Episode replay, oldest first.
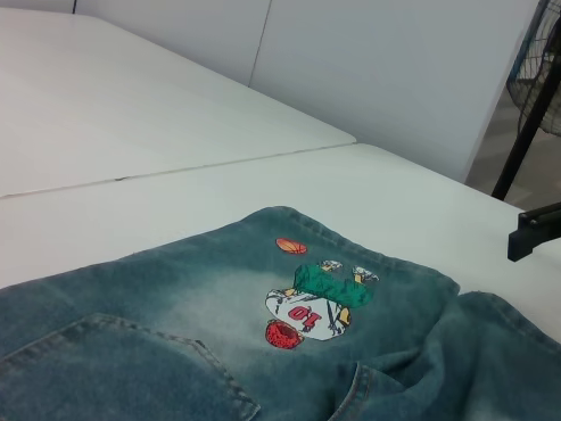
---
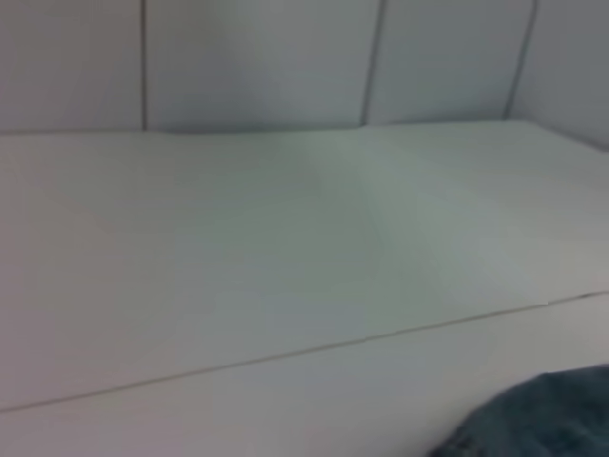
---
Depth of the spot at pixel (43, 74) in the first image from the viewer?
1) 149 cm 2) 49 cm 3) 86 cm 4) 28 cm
3
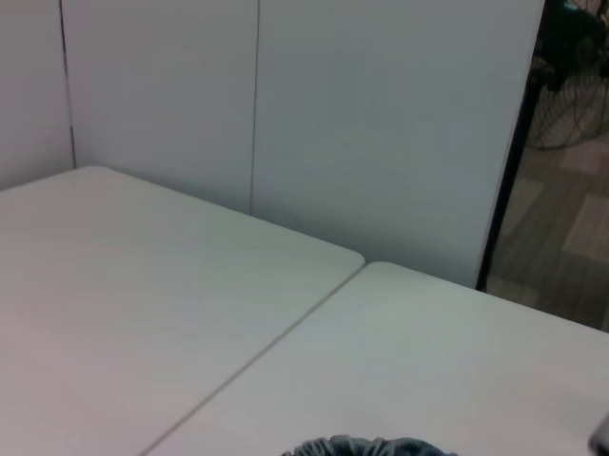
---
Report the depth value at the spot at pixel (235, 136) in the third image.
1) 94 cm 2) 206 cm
1
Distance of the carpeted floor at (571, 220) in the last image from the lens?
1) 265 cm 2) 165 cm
1
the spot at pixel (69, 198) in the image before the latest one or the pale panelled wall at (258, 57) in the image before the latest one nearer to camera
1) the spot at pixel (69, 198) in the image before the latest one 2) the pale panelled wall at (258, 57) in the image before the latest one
1
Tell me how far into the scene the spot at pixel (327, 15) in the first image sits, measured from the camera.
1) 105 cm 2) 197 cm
1
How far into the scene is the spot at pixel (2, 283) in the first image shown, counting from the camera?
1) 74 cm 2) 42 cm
2
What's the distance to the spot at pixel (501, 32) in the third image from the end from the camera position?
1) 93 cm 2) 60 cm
1
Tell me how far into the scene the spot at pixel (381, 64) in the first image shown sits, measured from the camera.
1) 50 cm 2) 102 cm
2
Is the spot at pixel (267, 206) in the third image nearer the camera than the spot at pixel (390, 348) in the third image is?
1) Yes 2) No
2
